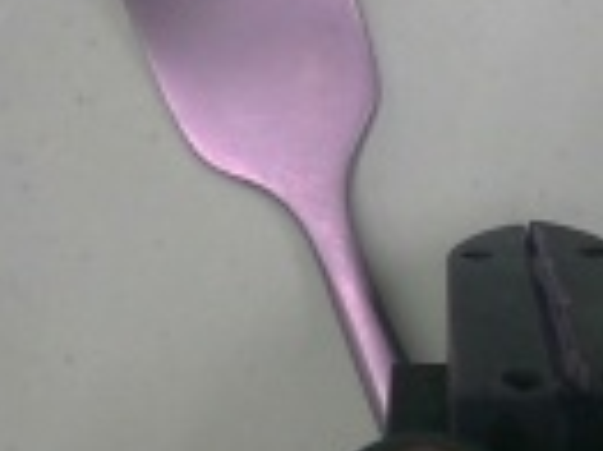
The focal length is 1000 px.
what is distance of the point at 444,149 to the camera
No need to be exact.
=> It's about 4 inches away.
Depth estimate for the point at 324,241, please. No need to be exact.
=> I'd say 4 inches.
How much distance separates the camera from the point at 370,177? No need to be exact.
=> That's 4 inches.
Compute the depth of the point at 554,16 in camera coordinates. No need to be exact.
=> It's 4 inches away.
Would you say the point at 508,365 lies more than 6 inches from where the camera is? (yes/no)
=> No.
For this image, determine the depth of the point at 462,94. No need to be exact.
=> Looks like 4 inches.
